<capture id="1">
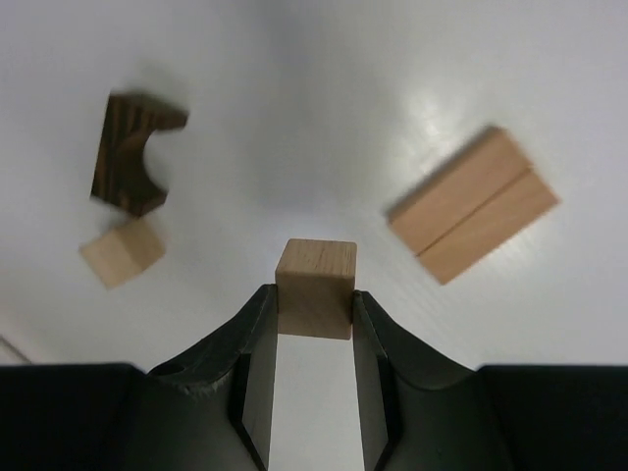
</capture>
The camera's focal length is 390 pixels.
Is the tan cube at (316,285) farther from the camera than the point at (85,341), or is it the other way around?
The point at (85,341).
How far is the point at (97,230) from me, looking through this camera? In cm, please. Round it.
25 cm.
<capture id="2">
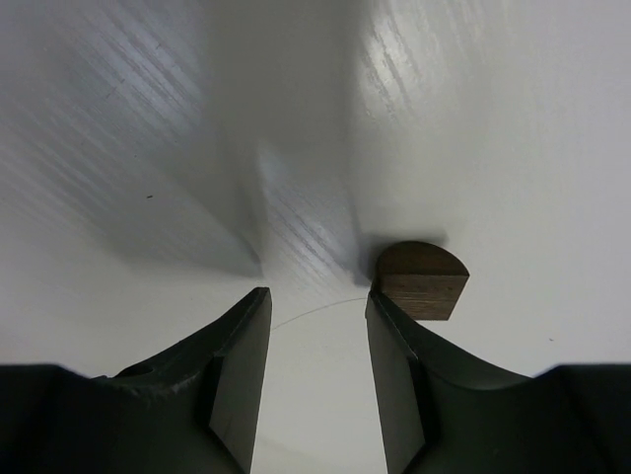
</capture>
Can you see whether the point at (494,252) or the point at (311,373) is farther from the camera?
The point at (311,373).
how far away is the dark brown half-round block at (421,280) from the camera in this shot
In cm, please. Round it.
14 cm.
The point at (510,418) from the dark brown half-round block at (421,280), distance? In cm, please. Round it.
10 cm.
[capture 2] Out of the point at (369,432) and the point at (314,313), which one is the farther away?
The point at (369,432).
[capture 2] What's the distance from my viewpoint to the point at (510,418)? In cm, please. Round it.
4 cm.
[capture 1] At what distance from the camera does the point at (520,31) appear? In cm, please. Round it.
18 cm.
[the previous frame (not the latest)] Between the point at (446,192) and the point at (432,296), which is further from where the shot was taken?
The point at (432,296).
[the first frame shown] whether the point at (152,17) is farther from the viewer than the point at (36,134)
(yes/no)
No.
